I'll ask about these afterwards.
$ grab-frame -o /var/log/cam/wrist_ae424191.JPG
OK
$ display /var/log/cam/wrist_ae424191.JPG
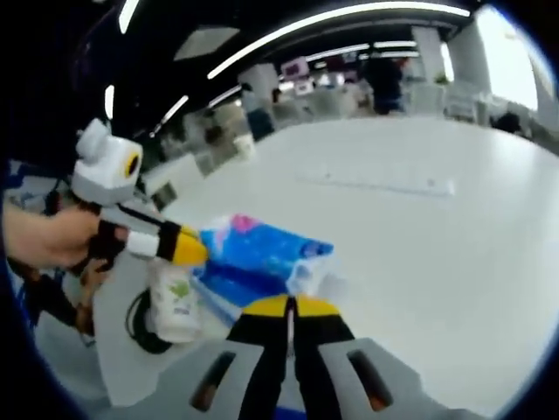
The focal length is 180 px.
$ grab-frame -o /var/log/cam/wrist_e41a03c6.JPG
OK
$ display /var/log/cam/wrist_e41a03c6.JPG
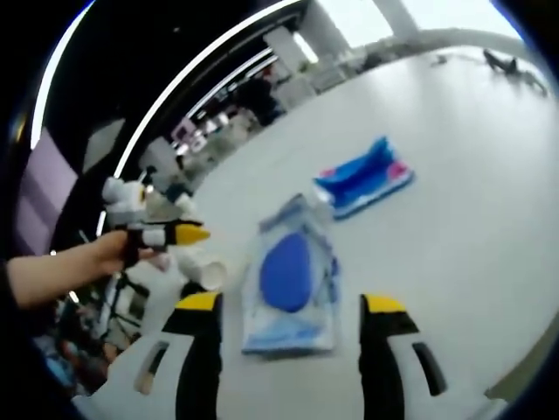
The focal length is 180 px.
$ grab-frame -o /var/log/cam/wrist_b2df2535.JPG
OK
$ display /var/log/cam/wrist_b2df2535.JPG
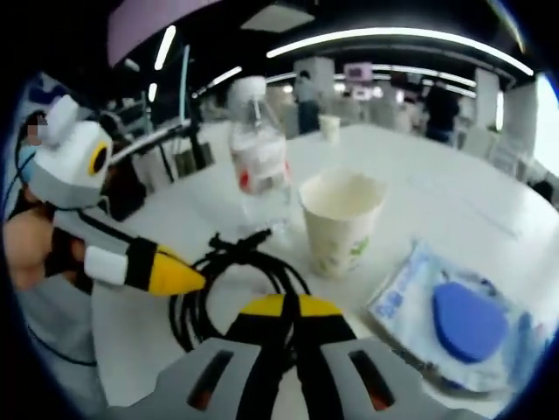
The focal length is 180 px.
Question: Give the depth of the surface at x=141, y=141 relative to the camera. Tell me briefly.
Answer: Its depth is about 34.6 centimetres.

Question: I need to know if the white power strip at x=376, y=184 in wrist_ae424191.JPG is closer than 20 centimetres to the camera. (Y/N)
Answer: N.

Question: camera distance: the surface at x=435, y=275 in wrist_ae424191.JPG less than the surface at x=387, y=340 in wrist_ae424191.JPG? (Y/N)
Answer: N.

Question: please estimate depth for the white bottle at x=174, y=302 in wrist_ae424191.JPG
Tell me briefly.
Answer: I'd estimate 14.8 centimetres.

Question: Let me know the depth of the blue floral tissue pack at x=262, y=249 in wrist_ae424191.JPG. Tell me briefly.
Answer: Approximately 17.4 centimetres.

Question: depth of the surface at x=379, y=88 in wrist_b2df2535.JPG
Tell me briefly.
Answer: Close to 244.3 centimetres.

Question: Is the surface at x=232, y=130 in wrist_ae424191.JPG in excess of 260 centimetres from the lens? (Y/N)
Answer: Y.

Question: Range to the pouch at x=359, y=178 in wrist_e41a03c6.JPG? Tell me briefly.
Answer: The depth is 24.9 centimetres.

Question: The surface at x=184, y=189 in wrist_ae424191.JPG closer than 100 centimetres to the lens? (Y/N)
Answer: N.

